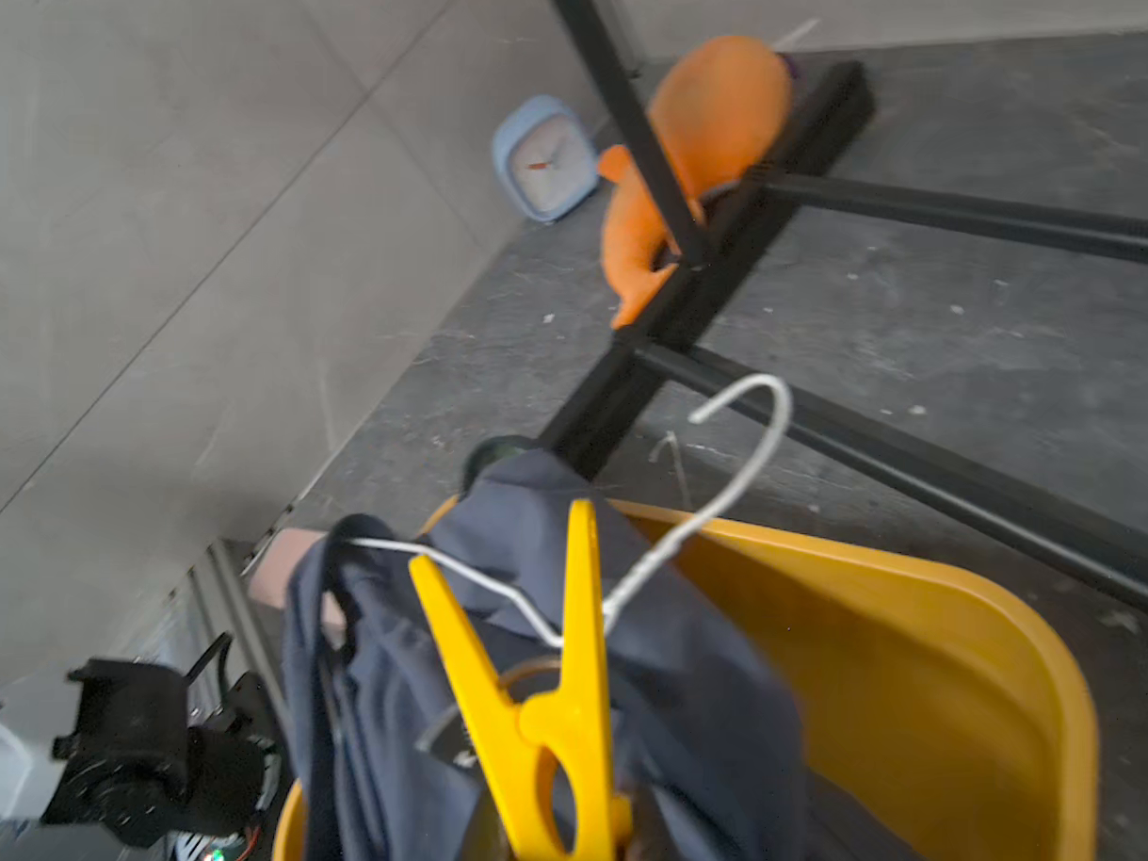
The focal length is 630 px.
Q: Stretching a string straight from the camera to each, which of the yellow clothespin or the orange toy needs less string?
A: the yellow clothespin
Q: Which would a tape measure from the camera show a bigger reading for, the yellow clothespin or the orange toy?
A: the orange toy
Q: If a push sent the blue clock sliding away from the orange toy, which direction would it head from the camera's viewpoint, right or left?
A: left
Q: Someone sees this photo directly on a screen. Which half, right or left, should they look at to find the small yellow bin @ (946,711)?
A: right
